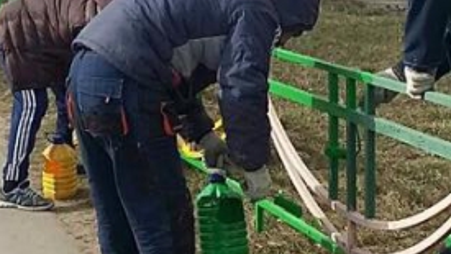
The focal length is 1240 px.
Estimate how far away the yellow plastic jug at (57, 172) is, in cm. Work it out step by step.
Edges: (60, 143), (60, 202)
Real size ≈ 33.8 cm
Apparent size = 202 - 143 = 59 px
Distance = focal length · real size / apparent size = 1240 · 33.8 / 59 = 710.4 cm
